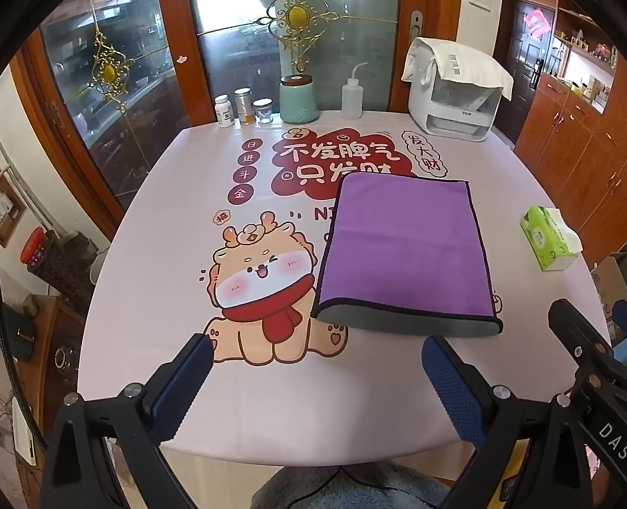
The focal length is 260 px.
Q: depth of the table at (158, 249)
A. 0.438 meters
B. 0.276 meters
A: A. 0.438 meters
Q: depth of point (166, 330)
A. 1.365 meters
B. 0.686 meters
C. 0.345 meters
D. 0.173 meters
A: C. 0.345 meters
Q: depth of point (267, 328)
A. 0.202 meters
B. 0.348 meters
C. 0.598 meters
A: B. 0.348 meters
Q: depth of point (360, 219)
A. 0.452 meters
B. 1.901 meters
C. 0.927 meters
A: A. 0.452 meters
Q: depth of point (331, 129)
A. 0.663 meters
B. 0.369 meters
A: A. 0.663 meters
Q: depth of point (231, 268)
A. 0.252 meters
B. 0.408 meters
A: B. 0.408 meters
Q: Which object lies further away from the lens, point (101, 192) or point (457, 147)?
A. point (457, 147)
B. point (101, 192)
A: B. point (101, 192)
Q: How far is it from point (101, 192) over to the table at (158, 249)?
A. 0.274 meters
B. 0.644 meters
C. 0.420 meters
D. 0.989 meters
A: D. 0.989 meters
